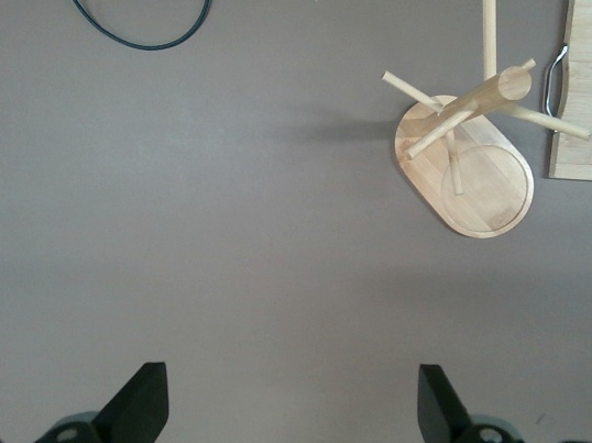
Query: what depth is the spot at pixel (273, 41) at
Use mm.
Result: 588
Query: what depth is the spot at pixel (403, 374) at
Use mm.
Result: 620
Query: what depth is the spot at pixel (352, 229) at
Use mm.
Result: 605
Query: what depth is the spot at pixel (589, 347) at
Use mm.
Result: 594
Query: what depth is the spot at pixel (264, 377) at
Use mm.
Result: 637
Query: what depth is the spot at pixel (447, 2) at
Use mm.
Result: 564
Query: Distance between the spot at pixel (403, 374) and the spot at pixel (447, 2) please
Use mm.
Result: 527
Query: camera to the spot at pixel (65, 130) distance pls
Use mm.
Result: 624
